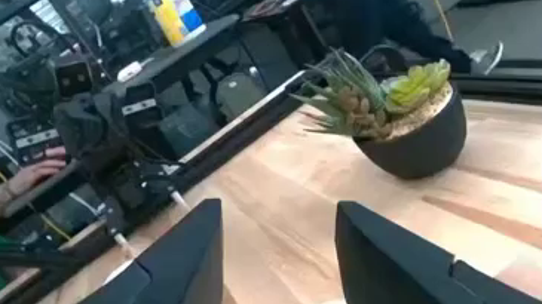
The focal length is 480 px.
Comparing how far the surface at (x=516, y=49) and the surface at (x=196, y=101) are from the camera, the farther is the surface at (x=196, y=101).
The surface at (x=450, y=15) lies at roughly 348.0 cm from the camera.
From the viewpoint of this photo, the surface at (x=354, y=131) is 43.4 cm away.
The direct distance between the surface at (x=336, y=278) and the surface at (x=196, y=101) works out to 304.6 cm.
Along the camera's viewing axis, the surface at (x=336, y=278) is 39.7 cm out.
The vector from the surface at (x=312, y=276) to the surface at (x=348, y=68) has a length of 19.0 cm.
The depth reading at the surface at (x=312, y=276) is 41.3 cm.
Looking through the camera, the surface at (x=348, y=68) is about 44.9 cm away.
